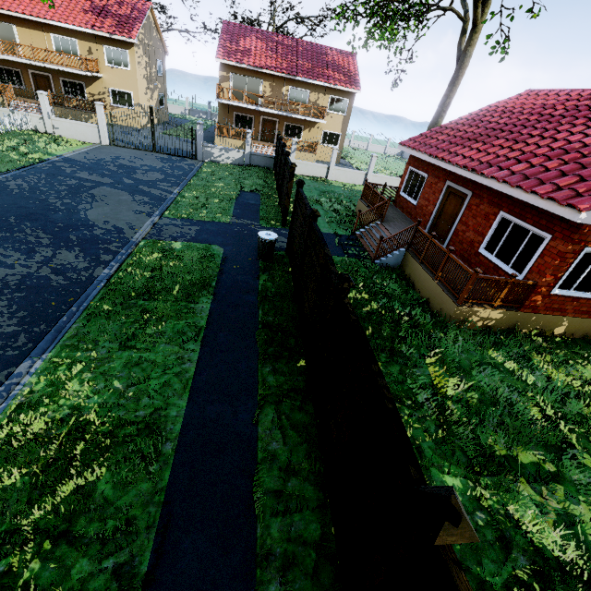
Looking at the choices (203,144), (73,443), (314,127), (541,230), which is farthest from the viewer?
(314,127)

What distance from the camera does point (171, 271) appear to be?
868 cm

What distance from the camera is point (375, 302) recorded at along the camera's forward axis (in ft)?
28.9

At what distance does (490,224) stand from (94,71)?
3299 centimetres

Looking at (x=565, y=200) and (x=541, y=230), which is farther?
(x=541, y=230)

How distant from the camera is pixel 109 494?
3.95 metres

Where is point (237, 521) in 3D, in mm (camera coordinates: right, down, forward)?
(-768, 3003, 3930)

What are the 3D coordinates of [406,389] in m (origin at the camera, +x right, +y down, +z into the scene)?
(2.36, 1.99, 6.27)

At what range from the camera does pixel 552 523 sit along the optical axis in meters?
4.52

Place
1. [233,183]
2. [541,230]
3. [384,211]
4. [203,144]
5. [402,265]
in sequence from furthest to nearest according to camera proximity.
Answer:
[203,144] → [233,183] → [384,211] → [402,265] → [541,230]

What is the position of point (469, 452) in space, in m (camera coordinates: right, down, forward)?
(3.07, 2.76, 5.21)

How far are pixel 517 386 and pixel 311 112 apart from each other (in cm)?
2772

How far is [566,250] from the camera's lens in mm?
7422

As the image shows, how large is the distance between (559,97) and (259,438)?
16.9 metres

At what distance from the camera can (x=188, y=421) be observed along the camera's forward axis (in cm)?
495

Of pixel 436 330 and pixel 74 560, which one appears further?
pixel 436 330

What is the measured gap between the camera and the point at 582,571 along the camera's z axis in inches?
160

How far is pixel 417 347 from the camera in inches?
295

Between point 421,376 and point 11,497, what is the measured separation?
7.13 meters

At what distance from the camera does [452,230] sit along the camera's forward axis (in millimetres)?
11461

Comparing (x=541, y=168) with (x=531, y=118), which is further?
(x=531, y=118)

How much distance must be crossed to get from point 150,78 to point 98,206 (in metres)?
26.8

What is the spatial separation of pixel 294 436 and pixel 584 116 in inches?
532
